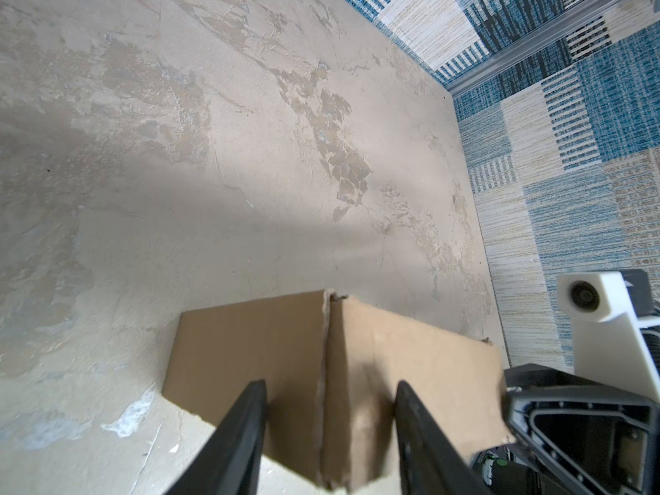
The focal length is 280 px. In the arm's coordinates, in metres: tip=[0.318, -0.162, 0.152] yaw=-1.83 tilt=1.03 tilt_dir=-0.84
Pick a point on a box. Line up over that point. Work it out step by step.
Box: at (419, 376)
Spot straight below the gripper: (325, 399)
Error right in the picture ≈ 0.040 m
Error up in the picture ≈ 0.004 m
Picture right, in the arm's axes = (cos(yaw), sin(yaw)) = (cos(-1.83), sin(-1.83)) = (-0.256, -0.967)
Picture up, in the arm's axes = (-sin(yaw), cos(yaw)) = (0.967, -0.256)
Move = error right × picture right + error up × picture up = 0.040 × (-0.256, -0.967) + 0.004 × (0.967, -0.256) = (-0.006, -0.040) m
Goal = tip + move = (0.318, -0.162) + (-0.006, -0.040) = (0.312, -0.202) m
Distance to move = √((-0.006)² + (-0.040)²) = 0.040 m
Lined up already (within 0.02 m)? 0.040 ≥ 0.02, so no
